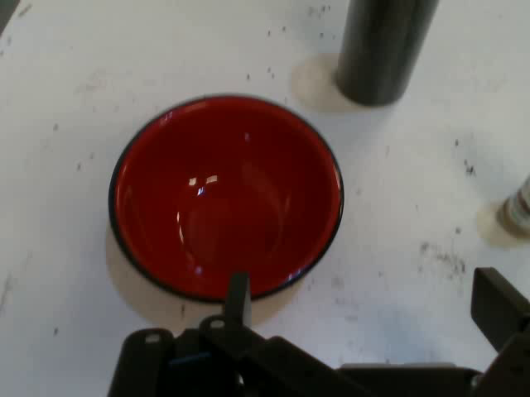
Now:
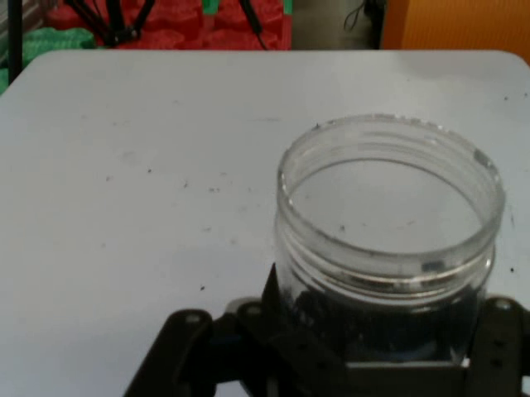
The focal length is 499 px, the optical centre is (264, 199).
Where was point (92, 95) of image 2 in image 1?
out of view
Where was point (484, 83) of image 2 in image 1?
out of view
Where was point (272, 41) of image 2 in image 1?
out of view
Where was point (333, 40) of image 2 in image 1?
out of view
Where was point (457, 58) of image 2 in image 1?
out of view
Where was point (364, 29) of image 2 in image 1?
out of view
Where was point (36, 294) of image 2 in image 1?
out of view
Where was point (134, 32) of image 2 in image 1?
out of view
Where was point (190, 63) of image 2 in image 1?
out of view
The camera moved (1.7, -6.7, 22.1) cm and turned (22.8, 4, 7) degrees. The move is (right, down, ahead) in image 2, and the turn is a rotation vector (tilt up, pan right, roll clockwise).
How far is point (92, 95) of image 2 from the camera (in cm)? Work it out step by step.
Same point in image 1: out of view, so can't triangulate
Estimated depth ~ 56.0 cm
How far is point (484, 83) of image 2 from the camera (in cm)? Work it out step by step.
Same point in image 1: out of view, so can't triangulate
Estimated depth ~ 55.9 cm
